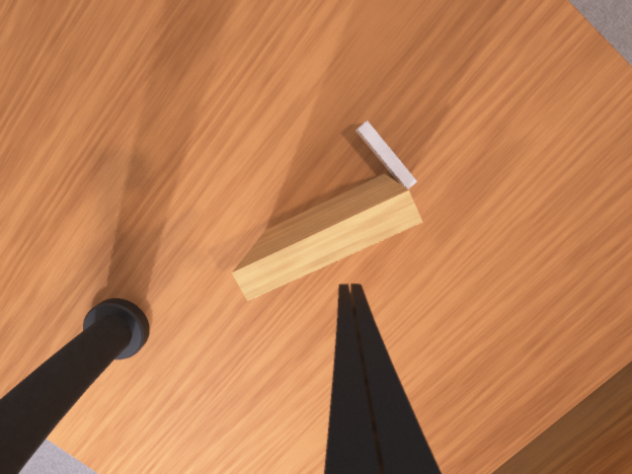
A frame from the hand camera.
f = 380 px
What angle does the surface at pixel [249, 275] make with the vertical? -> Around 90 deg
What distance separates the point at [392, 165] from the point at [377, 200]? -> Around 107 millimeters
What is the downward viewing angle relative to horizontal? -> Around 76 deg
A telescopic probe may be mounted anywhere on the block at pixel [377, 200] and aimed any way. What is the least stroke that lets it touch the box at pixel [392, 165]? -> Around 6 millimeters
